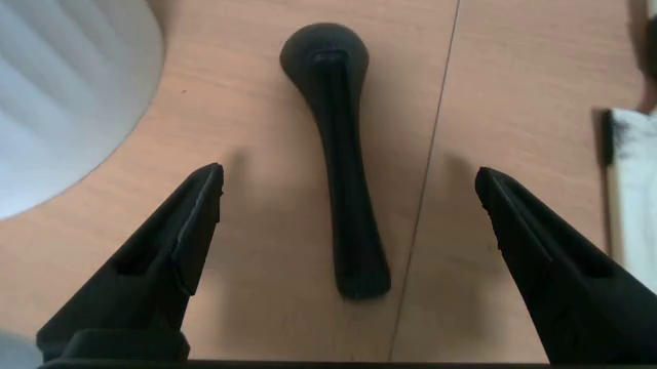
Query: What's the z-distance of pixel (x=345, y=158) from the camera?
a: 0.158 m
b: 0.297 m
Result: a
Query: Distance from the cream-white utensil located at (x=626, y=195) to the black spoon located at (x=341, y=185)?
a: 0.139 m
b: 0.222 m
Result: a
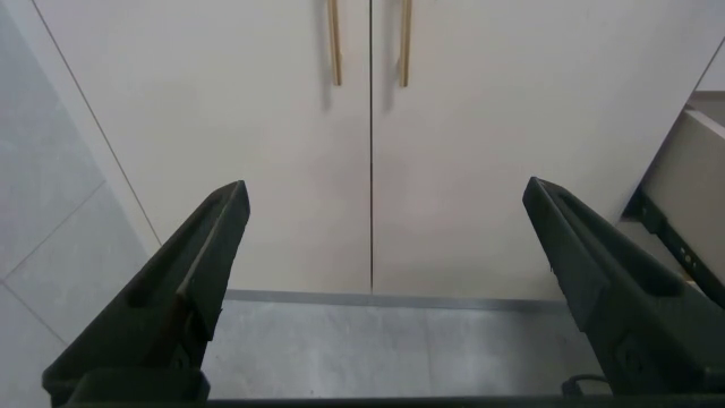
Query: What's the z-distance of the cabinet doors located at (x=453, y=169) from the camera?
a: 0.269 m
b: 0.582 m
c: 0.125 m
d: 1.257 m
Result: b
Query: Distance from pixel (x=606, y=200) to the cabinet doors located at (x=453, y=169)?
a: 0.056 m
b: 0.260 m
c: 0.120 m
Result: b
